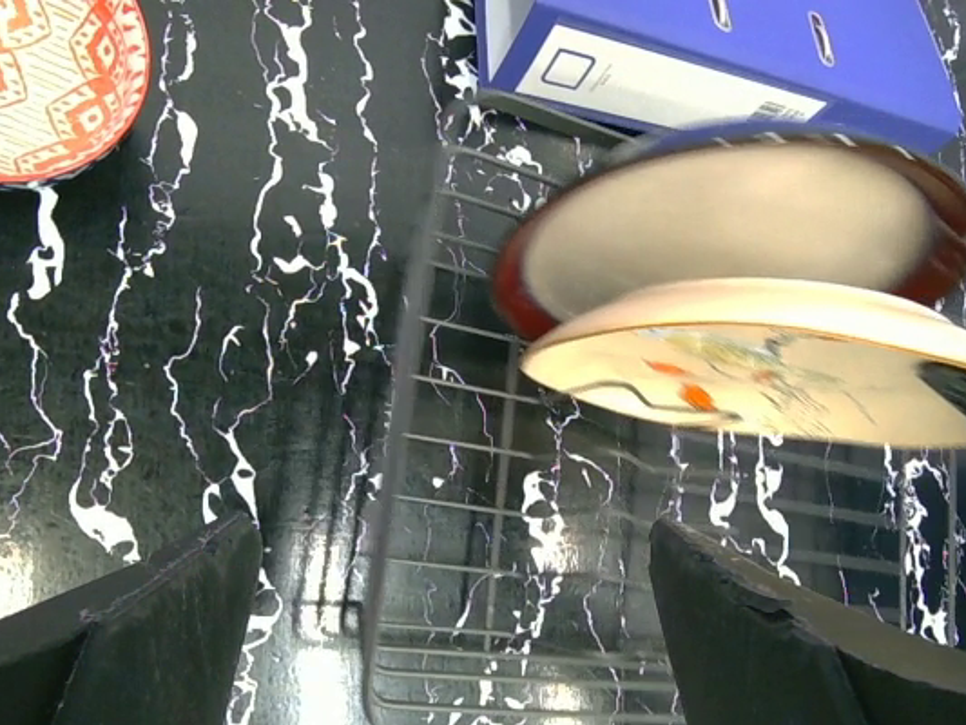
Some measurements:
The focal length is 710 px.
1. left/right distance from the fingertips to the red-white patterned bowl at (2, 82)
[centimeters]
left: 20.0 centimetres
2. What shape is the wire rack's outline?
The wire rack has a rectangular outline.
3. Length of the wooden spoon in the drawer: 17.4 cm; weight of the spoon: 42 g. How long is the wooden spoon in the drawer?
17.4 cm
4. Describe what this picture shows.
A gripper's dark fingers reach over a wire rack on a black surface with white veins, with tilted dishes, a blue binder and a patterned bowl nearby.
